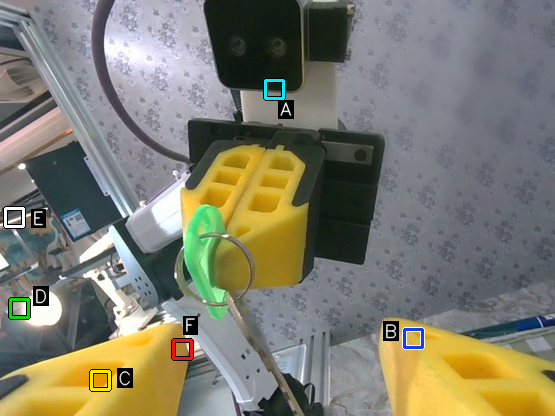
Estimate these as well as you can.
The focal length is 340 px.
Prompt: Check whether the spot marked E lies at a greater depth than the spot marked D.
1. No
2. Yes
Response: 2.

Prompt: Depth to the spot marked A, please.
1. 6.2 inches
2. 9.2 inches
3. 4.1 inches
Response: 1.

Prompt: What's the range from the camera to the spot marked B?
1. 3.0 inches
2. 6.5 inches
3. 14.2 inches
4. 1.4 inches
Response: 1.

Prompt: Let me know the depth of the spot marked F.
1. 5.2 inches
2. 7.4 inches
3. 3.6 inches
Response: 3.

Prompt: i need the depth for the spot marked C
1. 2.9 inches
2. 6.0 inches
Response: 1.

